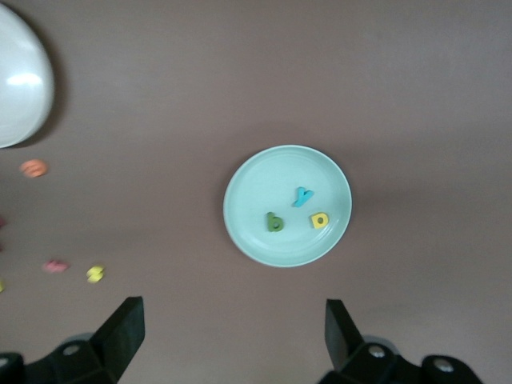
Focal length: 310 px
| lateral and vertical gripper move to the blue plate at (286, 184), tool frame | Right 5.9 centimetres, up 3.6 centimetres |
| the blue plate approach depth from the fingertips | 33.2 centimetres |
